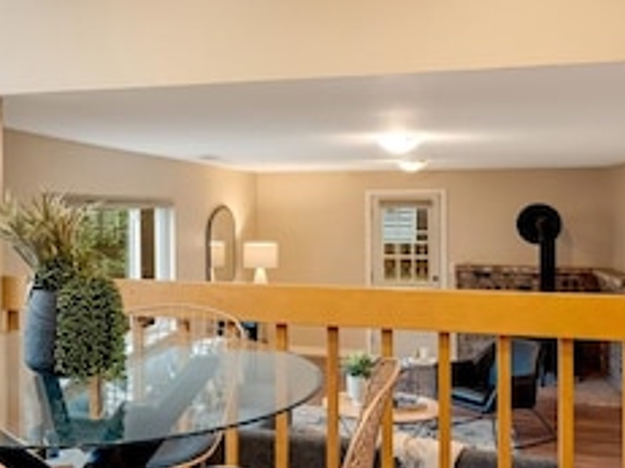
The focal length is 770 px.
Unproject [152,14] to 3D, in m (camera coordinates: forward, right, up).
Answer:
(2.74, -0.60, 0.81)

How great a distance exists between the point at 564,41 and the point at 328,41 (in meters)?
0.71

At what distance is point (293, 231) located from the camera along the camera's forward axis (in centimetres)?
921

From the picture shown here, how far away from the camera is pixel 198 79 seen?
2.72 metres

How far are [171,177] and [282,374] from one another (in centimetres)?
441

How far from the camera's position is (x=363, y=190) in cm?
906

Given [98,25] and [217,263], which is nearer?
[98,25]

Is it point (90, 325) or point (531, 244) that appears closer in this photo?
point (90, 325)

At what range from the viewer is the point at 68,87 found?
111 inches

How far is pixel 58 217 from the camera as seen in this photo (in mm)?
2061

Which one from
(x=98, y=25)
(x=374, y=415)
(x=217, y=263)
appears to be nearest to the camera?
(x=374, y=415)

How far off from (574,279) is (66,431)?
760cm

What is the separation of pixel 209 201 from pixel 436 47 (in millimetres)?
5077

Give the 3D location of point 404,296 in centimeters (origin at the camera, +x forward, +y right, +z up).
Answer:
(281, 29, -22)

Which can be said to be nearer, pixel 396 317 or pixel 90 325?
pixel 90 325

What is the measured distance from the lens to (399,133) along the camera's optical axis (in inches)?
186

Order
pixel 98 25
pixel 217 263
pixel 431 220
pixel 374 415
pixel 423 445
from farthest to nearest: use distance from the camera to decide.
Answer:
1. pixel 431 220
2. pixel 217 263
3. pixel 423 445
4. pixel 98 25
5. pixel 374 415

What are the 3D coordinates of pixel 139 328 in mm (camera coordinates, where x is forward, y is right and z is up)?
(2989, -703, -377)

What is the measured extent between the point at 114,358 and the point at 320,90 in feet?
4.31

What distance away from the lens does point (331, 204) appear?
9.13 meters

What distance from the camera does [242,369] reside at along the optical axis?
2.34 m

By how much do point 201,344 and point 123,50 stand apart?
1.12 meters

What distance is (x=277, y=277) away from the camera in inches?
363
